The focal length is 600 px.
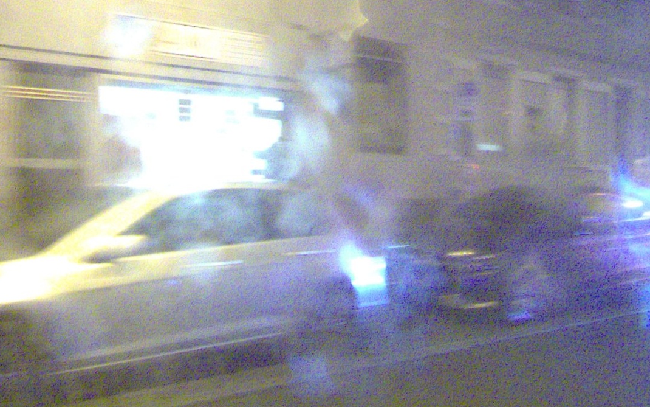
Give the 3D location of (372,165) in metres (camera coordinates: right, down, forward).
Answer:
(0.86, -0.69, 11.51)

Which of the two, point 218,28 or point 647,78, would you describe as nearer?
point 218,28

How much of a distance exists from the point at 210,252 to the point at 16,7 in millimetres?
5406

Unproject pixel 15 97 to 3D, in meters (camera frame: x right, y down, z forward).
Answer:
(-4.28, -1.40, 7.76)

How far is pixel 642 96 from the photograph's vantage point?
58.1 ft

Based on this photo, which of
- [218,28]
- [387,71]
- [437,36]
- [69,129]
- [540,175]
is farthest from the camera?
[540,175]

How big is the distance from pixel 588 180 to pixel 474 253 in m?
11.1

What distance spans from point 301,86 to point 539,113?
22.9ft

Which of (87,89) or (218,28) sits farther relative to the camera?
(218,28)

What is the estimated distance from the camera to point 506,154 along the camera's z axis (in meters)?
14.3

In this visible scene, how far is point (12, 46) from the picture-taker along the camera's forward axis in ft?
24.8

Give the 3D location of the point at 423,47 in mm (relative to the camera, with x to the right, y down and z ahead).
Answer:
(1953, -3001, 12205)

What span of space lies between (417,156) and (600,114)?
6.94 metres

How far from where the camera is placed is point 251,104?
10.8 meters

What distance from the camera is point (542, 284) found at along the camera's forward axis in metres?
6.87

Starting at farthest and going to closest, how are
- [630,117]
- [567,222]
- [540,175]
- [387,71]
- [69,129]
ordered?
[630,117] > [540,175] > [387,71] > [69,129] > [567,222]

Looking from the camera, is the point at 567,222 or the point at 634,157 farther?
the point at 634,157

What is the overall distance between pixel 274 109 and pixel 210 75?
1.86 metres

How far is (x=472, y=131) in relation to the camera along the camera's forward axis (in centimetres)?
1190

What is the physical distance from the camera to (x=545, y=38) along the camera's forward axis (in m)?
14.6

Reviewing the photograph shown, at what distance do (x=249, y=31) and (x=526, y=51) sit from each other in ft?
24.9

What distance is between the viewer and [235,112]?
386 inches

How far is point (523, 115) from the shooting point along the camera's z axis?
573 inches
